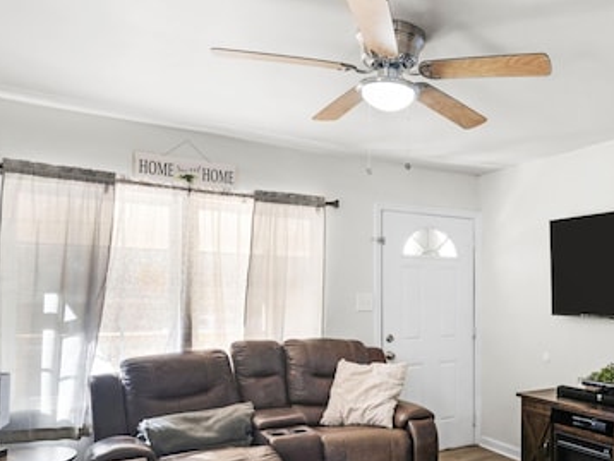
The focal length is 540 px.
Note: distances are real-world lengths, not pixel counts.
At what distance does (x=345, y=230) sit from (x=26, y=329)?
2304 mm

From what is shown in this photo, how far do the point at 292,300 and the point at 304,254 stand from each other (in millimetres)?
375

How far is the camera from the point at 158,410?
341 centimetres

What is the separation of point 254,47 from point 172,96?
909 mm

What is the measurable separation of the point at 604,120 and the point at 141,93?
2.84m

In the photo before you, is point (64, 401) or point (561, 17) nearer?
point (561, 17)

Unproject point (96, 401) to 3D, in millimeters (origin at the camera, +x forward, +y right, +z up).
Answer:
(3352, -1223, -1029)

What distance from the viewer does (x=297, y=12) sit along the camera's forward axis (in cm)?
234

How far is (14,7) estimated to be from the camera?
99.2 inches

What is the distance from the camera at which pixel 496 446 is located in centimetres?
450

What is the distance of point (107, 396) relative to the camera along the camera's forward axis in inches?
133

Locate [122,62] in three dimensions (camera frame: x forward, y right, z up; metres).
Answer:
(2.99, -0.88, 0.80)

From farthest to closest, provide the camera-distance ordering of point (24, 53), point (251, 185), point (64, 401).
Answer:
point (251, 185), point (64, 401), point (24, 53)

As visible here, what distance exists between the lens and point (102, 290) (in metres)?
3.68

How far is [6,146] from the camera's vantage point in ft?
12.1

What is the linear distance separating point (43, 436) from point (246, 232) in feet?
5.97

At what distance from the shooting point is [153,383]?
346 cm

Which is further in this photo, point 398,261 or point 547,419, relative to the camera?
point 398,261

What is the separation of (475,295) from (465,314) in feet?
0.71

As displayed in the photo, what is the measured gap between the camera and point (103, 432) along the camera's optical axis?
331 centimetres

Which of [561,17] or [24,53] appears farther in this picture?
[24,53]

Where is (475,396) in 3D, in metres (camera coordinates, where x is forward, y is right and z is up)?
(4.79, 1.59, -1.57)

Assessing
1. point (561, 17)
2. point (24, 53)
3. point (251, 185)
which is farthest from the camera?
point (251, 185)
